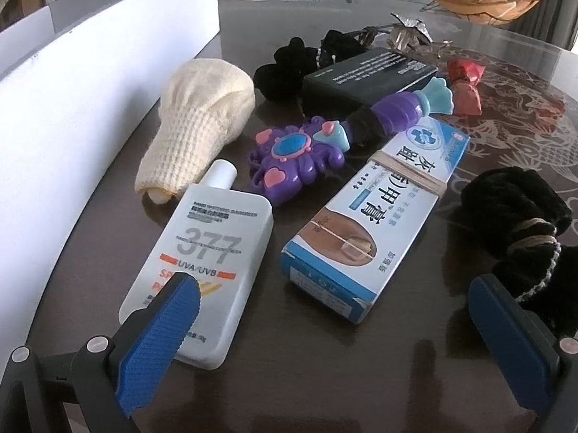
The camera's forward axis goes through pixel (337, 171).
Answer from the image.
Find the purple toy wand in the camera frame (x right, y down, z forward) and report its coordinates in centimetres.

(0.3, -2.6, 20.2)

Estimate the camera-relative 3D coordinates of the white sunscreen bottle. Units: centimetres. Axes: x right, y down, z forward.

(-6.0, 3.8, 14.4)

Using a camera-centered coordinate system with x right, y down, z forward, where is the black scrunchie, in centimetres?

(9.5, 2.8, 13.3)

